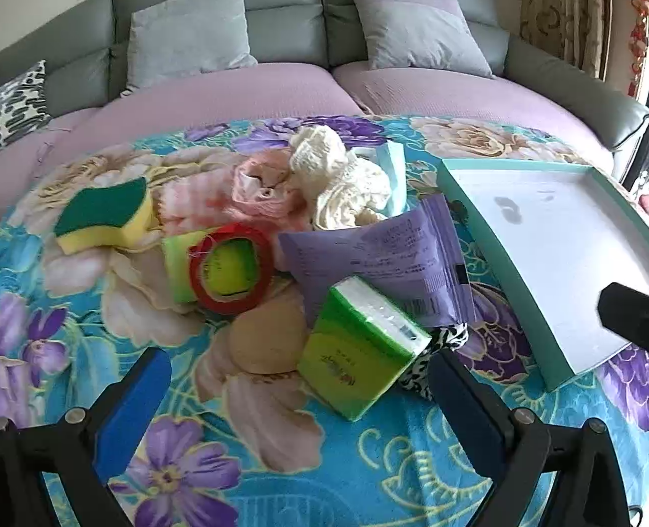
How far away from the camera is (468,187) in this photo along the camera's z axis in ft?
0.97

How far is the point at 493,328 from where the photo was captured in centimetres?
19.4

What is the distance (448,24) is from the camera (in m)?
0.69

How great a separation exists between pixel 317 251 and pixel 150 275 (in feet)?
0.49

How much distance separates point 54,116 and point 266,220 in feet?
4.01

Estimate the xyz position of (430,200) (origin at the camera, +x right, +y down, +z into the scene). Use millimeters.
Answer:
(45, -26, 123)

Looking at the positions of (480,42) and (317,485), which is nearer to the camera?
(317,485)

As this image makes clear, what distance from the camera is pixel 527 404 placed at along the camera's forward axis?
0.498 ft

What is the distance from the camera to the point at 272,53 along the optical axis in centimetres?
80.3

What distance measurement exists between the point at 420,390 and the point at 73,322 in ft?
0.83

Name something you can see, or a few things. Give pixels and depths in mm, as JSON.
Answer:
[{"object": "sponge", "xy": [102, 214], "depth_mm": 222}, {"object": "tape roll", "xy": [231, 268], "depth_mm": 195}, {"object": "green tissue pack", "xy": [360, 354], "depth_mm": 130}]

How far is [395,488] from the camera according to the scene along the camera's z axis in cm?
12.4

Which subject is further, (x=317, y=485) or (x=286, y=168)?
(x=286, y=168)

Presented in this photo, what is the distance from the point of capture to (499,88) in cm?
64.2

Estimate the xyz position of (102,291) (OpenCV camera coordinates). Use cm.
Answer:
(-18.2, 2.3, 20.6)

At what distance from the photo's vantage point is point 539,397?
15.4 centimetres

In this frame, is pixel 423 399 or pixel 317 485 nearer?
pixel 317 485

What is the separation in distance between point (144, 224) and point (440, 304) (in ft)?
0.82
